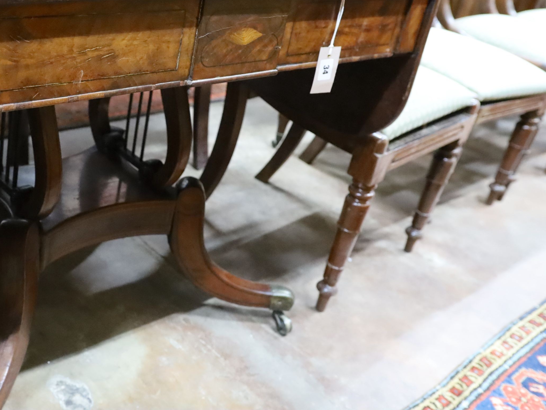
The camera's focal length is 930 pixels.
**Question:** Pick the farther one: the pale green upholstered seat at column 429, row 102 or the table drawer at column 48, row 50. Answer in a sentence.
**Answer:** It would be the pale green upholstered seat.

